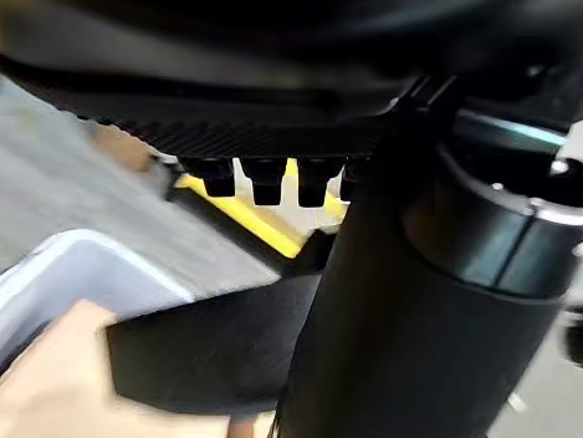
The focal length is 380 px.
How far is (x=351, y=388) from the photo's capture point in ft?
0.201

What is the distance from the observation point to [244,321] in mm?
148

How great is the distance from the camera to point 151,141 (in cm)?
8.7

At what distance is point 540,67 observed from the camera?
52 millimetres

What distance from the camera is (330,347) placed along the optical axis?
6.4 cm

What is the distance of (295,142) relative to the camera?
0.078 meters

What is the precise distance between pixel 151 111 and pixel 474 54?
0.158ft

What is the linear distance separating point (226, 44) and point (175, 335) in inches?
5.06

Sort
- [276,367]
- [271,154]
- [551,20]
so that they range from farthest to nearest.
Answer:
[276,367] → [271,154] → [551,20]

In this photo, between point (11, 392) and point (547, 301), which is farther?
point (11, 392)

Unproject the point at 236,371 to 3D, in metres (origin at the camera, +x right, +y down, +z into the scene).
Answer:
(-0.021, 0.059, 0.144)

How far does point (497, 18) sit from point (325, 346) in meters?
0.054

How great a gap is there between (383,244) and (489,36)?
0.030 m

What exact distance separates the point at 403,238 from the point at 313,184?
0.091m

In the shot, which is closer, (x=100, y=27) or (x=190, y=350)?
(x=100, y=27)

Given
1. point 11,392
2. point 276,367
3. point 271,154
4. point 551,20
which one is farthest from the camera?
point 11,392

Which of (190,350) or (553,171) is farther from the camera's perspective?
(190,350)

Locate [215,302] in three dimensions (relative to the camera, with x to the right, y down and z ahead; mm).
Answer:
(-31, 34, 151)

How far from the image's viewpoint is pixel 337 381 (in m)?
0.063

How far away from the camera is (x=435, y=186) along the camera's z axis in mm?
48

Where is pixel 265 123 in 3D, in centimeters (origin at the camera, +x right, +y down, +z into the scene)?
(-0.4, -1.6, 6.4)

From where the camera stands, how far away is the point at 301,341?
76mm
